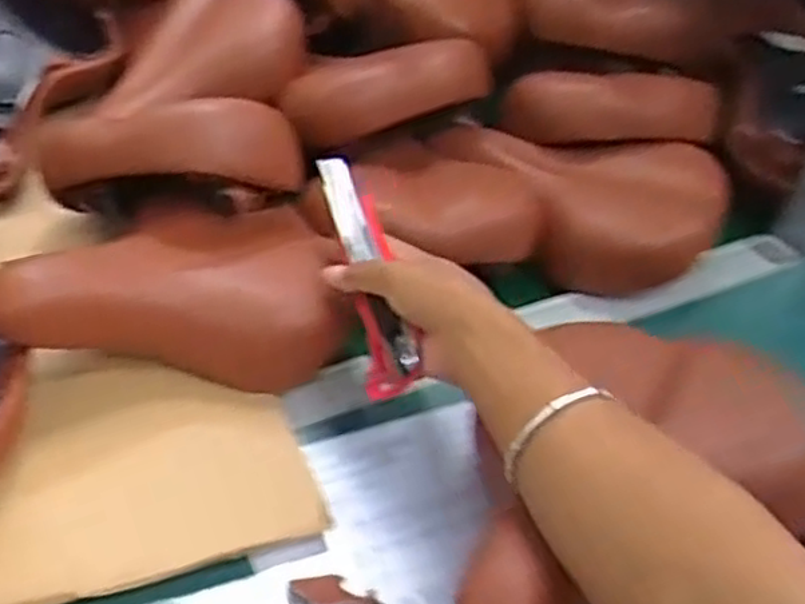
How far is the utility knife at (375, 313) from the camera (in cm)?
55.8
